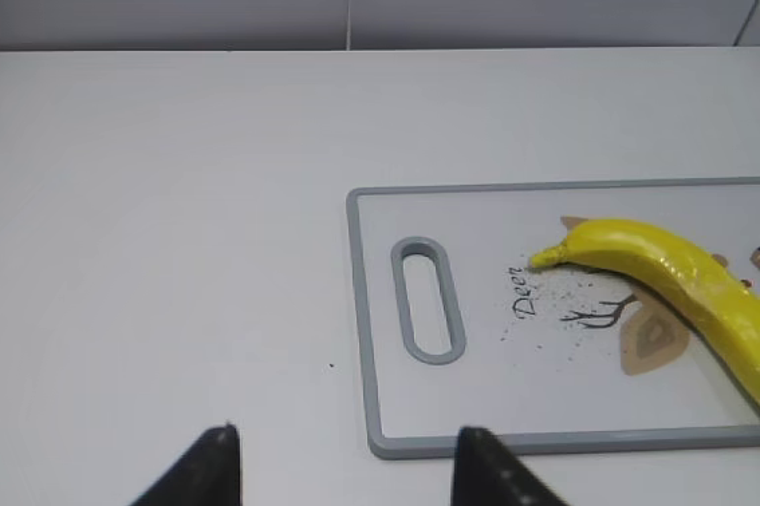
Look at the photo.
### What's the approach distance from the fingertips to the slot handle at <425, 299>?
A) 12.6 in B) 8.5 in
A

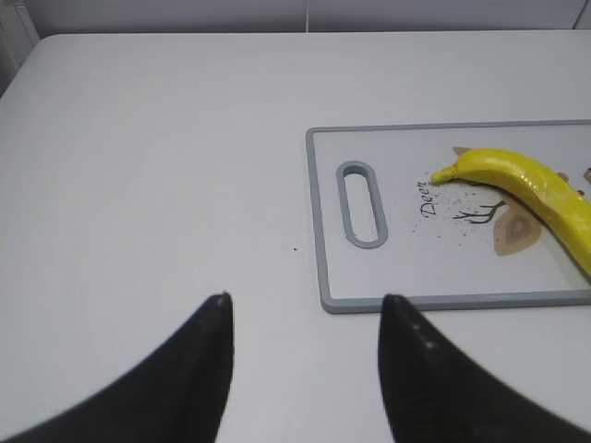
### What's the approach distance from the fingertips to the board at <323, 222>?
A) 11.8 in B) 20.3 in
A

